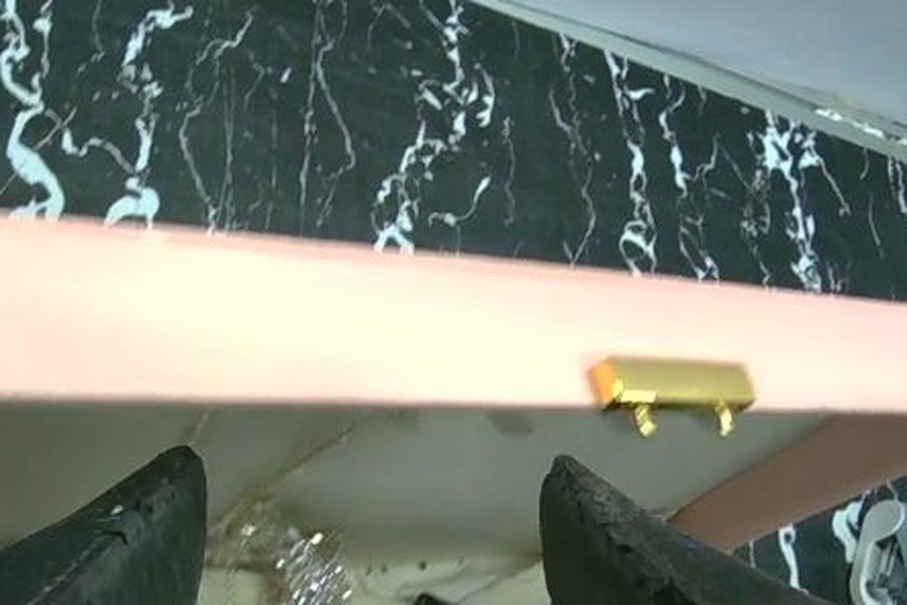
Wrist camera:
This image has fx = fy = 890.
Relative to the end effector, the gold clasp falls on the right.
The remaining forward travel before the fingers are even with the gold clasp is 0.9 centimeters.
Measured from the fingertips, the box lid is 2.6 centimeters away.
